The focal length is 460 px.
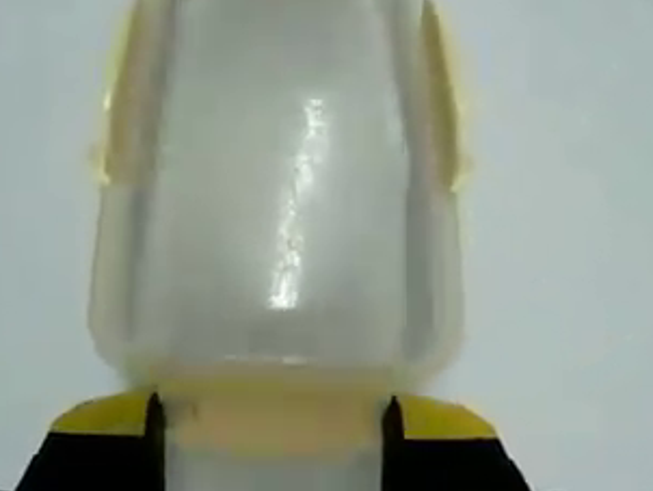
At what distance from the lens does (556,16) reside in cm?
19.2

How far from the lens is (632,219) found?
6.77 inches

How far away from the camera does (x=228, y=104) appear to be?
143 millimetres

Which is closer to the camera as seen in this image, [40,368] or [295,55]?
[40,368]

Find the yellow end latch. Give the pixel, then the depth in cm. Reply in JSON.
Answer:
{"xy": [273, 412], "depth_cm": 12.2}

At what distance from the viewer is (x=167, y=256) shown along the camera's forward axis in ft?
0.427

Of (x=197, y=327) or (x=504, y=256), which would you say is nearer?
(x=197, y=327)

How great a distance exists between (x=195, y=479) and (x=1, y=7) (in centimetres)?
22.3

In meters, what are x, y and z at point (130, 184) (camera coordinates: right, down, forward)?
(-0.061, -0.018, 0.133)

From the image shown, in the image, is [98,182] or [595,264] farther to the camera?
[595,264]

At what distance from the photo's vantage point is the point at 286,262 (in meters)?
0.134

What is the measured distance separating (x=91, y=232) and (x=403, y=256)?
104 mm

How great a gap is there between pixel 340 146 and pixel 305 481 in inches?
4.31

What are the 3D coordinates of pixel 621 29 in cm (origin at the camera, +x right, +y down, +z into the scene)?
(17.2, -11.4, 19.9)

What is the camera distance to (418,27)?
0.554 feet

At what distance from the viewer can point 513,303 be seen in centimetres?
15.7

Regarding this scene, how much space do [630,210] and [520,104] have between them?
2.77 inches

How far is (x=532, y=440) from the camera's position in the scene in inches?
5.81
